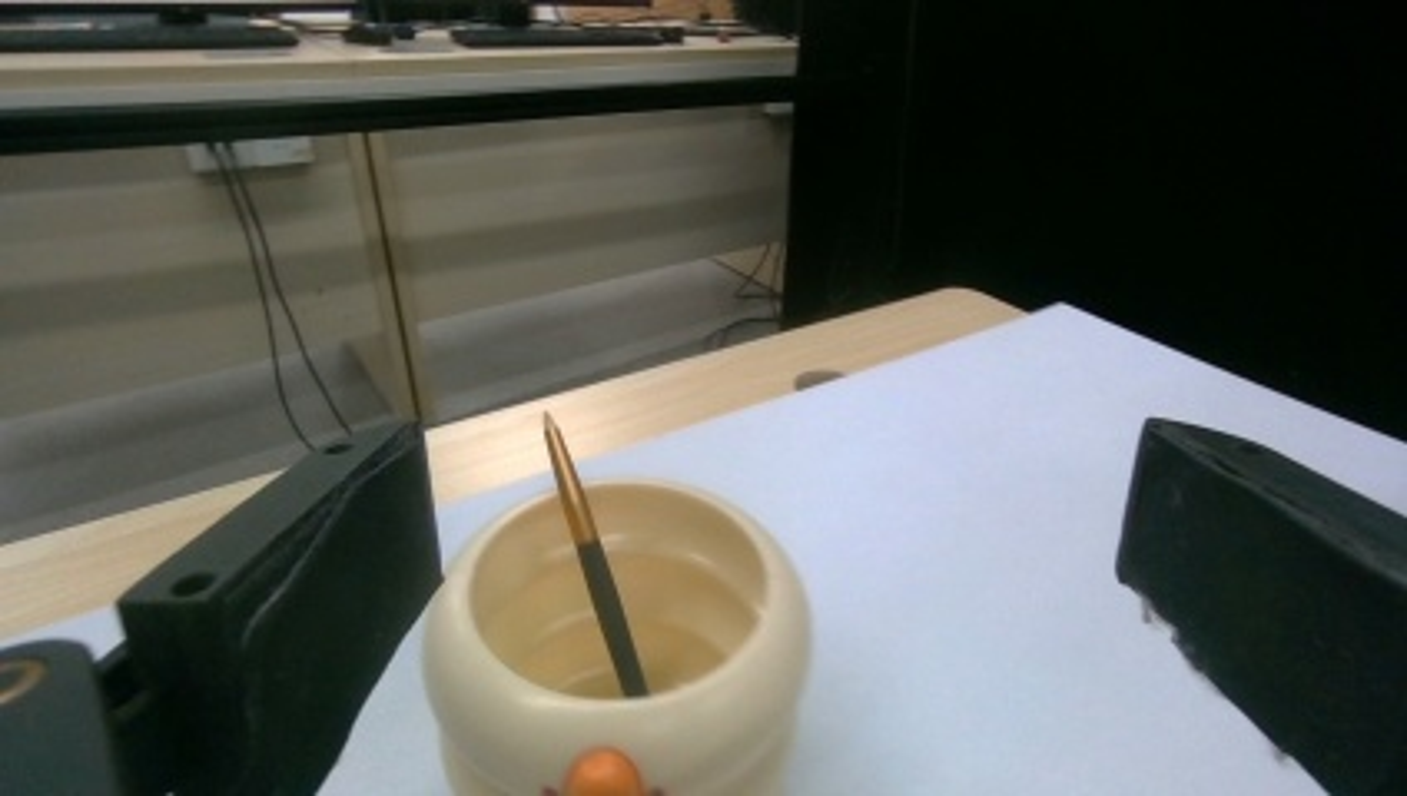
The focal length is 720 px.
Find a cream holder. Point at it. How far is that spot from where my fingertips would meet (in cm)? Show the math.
Where the fingertips would meet: pixel (765, 446), depth ≈ 11.4 cm
Cream holder: pixel (529, 704), depth ≈ 15.6 cm
Ahead = object depth - fingertip depth = 15.6 - 11.4 = 4.2 cm
Right of the fingertips ≈ -4.8 cm
Down from the fingertips ≈ 5.9 cm
Straight-line distance = sqrt(ahead^2 + right^2 + down^2) = sqrt(4.2^2 + (-4.8)^2 + 5.9^2) = 8.7 cm
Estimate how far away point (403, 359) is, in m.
1.447
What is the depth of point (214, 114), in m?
0.789
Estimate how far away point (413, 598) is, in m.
0.082
